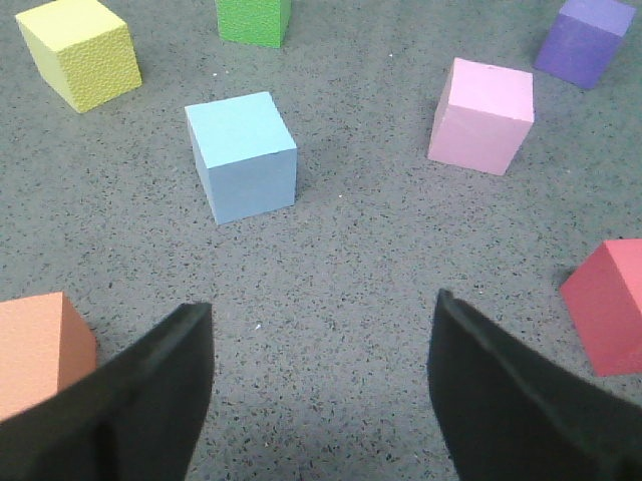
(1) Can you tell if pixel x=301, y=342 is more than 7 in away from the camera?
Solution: yes
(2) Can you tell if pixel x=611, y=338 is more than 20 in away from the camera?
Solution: no
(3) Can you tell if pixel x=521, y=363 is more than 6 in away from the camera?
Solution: no
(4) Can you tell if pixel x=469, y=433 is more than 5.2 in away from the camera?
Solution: no
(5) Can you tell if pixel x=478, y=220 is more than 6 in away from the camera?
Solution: yes
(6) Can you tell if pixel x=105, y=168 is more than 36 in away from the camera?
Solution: no
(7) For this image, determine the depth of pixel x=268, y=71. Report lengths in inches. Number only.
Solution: 18.2
